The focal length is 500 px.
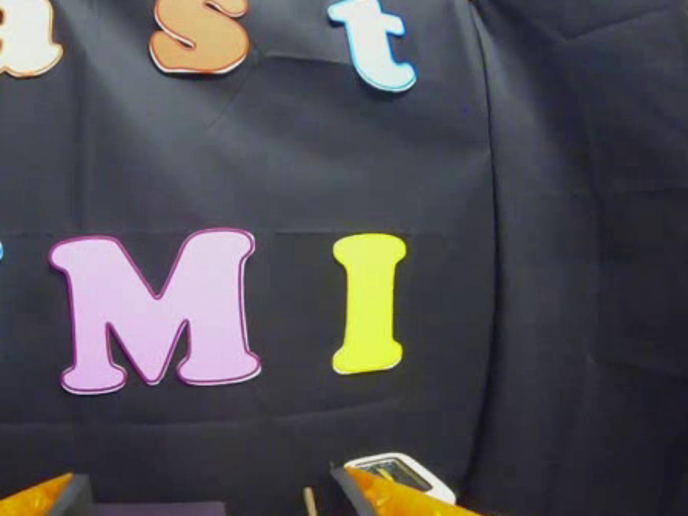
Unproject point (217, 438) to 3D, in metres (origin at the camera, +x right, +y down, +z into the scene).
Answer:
(-0.215, 0.381, 0.829)

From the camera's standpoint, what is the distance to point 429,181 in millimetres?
1020

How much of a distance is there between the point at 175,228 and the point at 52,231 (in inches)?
8.37

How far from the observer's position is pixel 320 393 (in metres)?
0.910

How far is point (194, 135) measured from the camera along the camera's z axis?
0.819 m

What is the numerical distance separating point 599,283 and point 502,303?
23.8 centimetres

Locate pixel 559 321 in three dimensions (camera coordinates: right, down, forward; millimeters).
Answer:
(487, 154, 1012)

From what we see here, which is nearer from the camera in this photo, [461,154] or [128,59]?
[128,59]

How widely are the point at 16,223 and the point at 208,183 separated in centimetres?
34.5

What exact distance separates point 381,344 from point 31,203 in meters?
0.714

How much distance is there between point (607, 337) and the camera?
0.932 m

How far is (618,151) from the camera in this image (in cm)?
88.9

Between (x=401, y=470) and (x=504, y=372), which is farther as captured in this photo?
(x=504, y=372)

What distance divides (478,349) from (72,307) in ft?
2.755

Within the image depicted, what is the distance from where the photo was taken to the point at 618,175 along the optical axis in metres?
0.897

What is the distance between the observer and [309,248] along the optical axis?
2.967ft

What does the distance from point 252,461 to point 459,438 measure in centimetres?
48.7

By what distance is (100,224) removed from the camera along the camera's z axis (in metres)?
0.751

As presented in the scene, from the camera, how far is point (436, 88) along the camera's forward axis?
3.436ft

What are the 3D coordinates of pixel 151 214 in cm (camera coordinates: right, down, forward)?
(-32.1, -8.6, 78.6)
